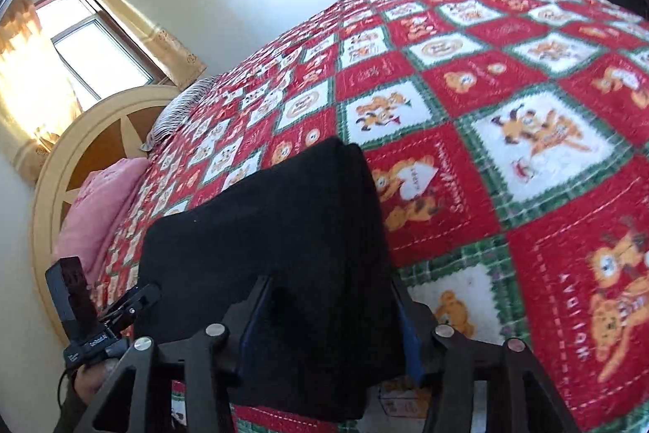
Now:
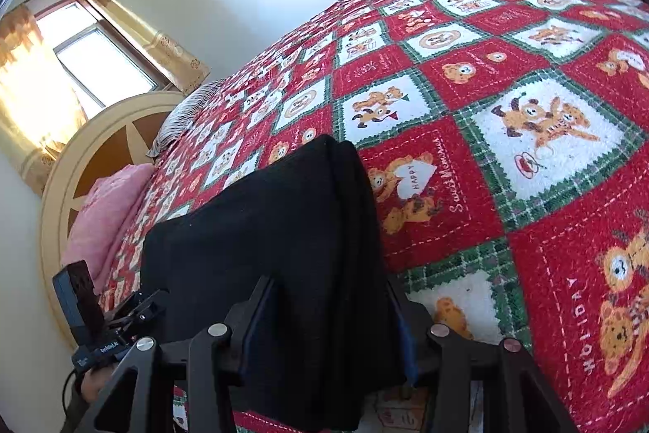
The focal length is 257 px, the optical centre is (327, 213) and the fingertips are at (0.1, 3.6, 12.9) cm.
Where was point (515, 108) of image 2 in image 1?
[514, 118]
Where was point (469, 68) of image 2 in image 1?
[470, 78]
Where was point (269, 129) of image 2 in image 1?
[271, 129]
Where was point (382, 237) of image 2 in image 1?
[386, 236]
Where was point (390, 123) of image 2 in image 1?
[393, 127]
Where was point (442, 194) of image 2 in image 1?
[443, 195]
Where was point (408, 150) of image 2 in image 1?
[411, 153]
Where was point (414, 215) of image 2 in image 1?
[416, 214]
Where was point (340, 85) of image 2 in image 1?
[343, 88]
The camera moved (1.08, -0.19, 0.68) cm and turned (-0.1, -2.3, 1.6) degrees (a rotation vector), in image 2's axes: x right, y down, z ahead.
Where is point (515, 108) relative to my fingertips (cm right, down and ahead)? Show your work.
Match in image 1: (514, 118)
Lens distortion: too large to triangulate
Depth by eye: about 11.0 cm
Right of the camera: about 11.0 cm
Down from the camera: about -6.2 cm
Offset = (right, down, depth) - fingertips = (11.0, -6.2, 11.0) - (0.1, 3.6, 12.9) = (10.9, -9.8, -1.9) cm
If I closed now, would that point be between the fingertips? no
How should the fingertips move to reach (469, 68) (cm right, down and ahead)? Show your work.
Match in image 1: (470, 78)
Lens distortion: significant, but it mostly cancels in the depth
Without the rotation = (470, 78) rotated by (0.1, 2.3, -1.6) degrees = (480, 70)
Shift in x = 480 - 469 = 11 px
Pixels from centre = 480 - 327 = 153 px
Depth = (focal length * move right - pixels from centre * move ahead) / shift = (257 * 1.08 - 153 * 0.68) / 11 = (277.56 - 104.04) / 11 = 173.52 / 11 = 15.8 cm
Right of the camera: about 11.4 cm
Down from the camera: about -11.6 cm
Offset = (right, down, depth) - fingertips = (11.4, -11.6, 15.8) - (0.1, 3.6, 12.9) = (11.3, -15.2, 2.9) cm
If I closed now, would that point be between the fingertips? no
